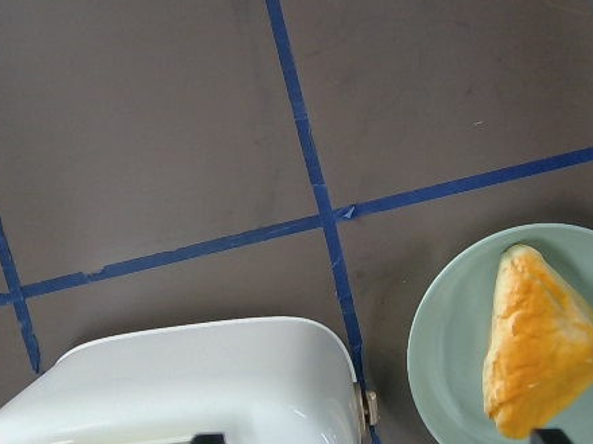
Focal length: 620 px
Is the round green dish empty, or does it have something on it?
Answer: It has something on it
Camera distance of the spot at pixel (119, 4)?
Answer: The spot at pixel (119, 4) sits about 17.9 inches away.
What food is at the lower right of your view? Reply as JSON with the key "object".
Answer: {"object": "triangular pastry"}
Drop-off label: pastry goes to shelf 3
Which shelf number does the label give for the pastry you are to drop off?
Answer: Shelf 3
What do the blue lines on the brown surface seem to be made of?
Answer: They seem to be made of strips of adhesive tape.
